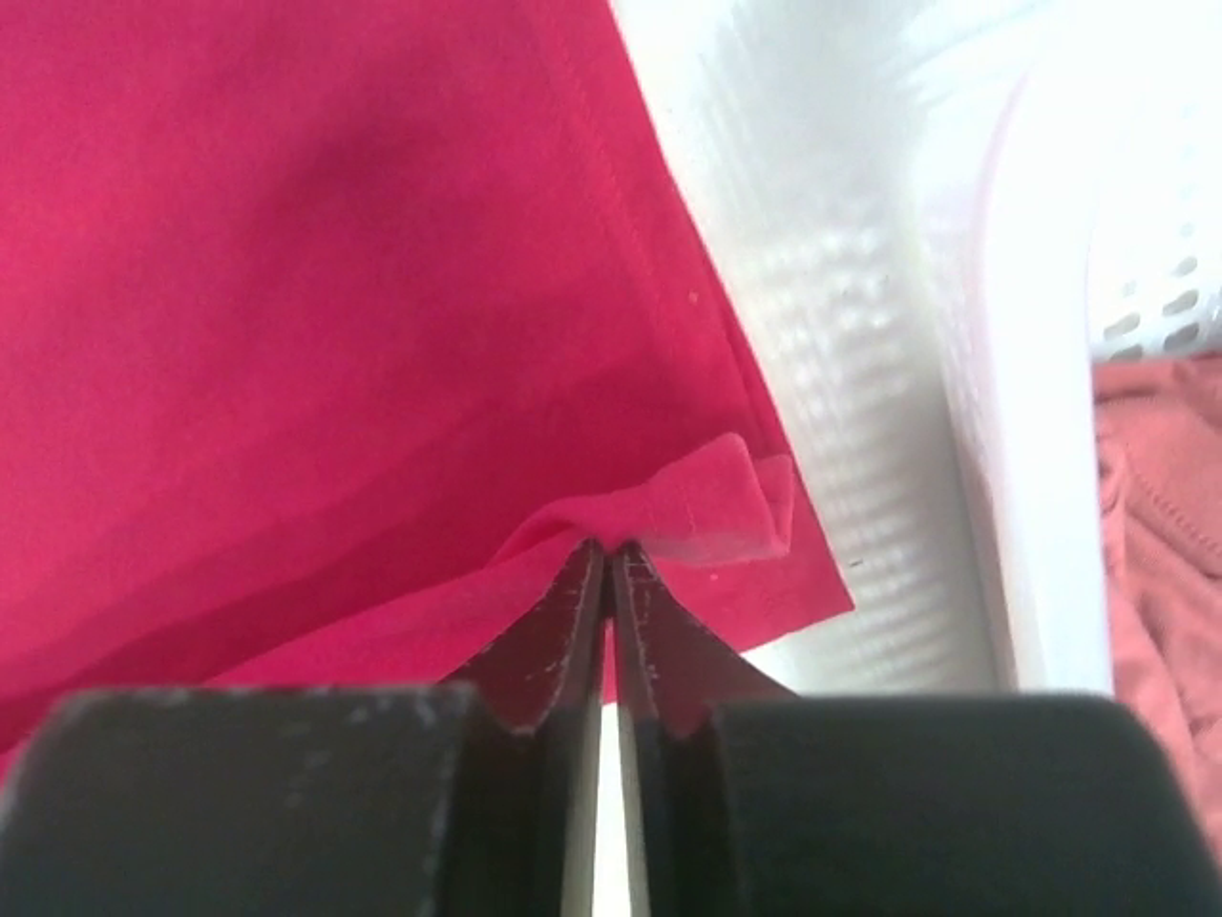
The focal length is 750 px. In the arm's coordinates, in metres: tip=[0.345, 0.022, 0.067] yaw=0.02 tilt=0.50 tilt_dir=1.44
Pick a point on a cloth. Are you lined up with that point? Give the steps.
Cloth: pixel (1156, 409)
Spot straight below the gripper: (600, 517)
Error right in the image ≈ 0.143 m
Error up in the image ≈ 0.016 m
Image right, in the arm's axes = (cos(yaw), sin(yaw)) = (cos(0.02), sin(0.02)) = (1.000, 0.020)
Image up, in the arm's axes = (-sin(yaw), cos(yaw)) = (-0.020, 1.000)
Move = error right · image right + error up · image up = 0.143 · (1.000, 0.020) + 0.016 · (-0.020, 1.000) = (0.143, 0.019) m
New position = tip + move = (0.345, 0.022) + (0.143, 0.019) = (0.488, 0.041) m
Length of the move = √(0.143² + 0.019²) = 0.144 m
Lined up (within 0.02 m)? 0.144 ≥ 0.02, so no
